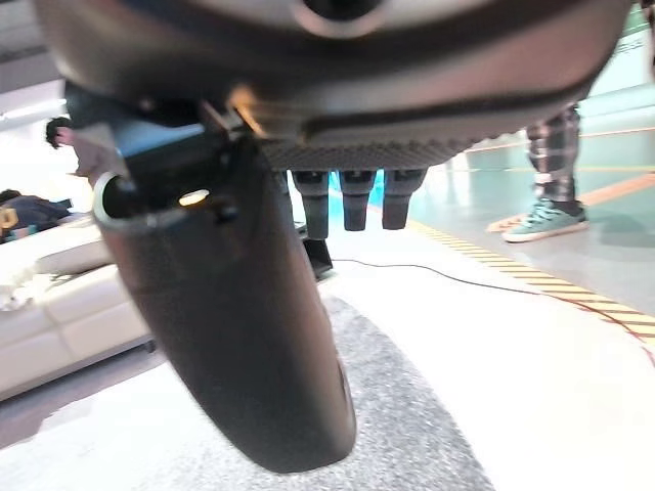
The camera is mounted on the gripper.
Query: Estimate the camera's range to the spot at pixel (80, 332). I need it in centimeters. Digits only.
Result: 96.6
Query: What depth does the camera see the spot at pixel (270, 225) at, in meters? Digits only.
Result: 0.060
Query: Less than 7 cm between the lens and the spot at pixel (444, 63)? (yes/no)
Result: Yes.
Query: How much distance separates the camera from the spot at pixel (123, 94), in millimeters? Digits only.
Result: 49
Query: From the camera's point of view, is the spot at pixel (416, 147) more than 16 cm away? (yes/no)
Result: No.
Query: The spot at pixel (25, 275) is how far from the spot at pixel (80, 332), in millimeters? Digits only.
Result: 277
